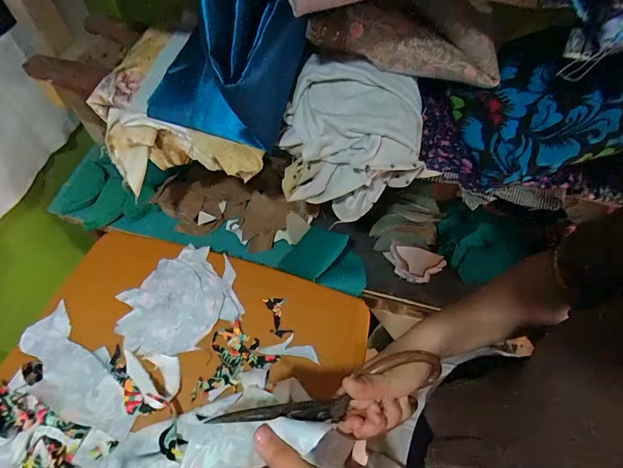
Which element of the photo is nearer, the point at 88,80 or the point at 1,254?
the point at 88,80

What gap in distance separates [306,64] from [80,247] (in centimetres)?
76.2

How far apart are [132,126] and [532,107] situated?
1.738 feet

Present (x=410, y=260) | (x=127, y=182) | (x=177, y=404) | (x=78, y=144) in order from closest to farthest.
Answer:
(x=177, y=404) → (x=127, y=182) → (x=410, y=260) → (x=78, y=144)

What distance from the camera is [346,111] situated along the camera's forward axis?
456mm

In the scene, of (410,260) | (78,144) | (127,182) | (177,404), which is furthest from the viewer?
(78,144)

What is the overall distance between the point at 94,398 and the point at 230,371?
17.5cm

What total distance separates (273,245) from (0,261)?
1.827ft

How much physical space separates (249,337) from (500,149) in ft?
1.394

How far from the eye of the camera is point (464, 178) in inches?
19.23

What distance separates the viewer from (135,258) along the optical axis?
0.601 meters

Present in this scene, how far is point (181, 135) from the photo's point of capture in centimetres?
50.7

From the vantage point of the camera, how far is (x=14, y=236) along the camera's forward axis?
755 millimetres

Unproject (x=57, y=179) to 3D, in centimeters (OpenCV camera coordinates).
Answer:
(-57.0, -12.1, 81.1)

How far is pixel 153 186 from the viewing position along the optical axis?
75.7 cm

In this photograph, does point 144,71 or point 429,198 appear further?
point 429,198

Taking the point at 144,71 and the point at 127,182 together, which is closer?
the point at 144,71

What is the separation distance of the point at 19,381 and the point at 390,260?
597 millimetres

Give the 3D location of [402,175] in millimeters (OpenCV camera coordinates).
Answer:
(126, -81, 502)

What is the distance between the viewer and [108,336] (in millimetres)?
521

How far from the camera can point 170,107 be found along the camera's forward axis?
0.478 metres

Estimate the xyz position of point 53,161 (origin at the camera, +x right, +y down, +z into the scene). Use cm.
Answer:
(-56.7, -15.9, 79.4)

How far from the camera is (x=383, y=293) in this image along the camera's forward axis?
69.4 cm
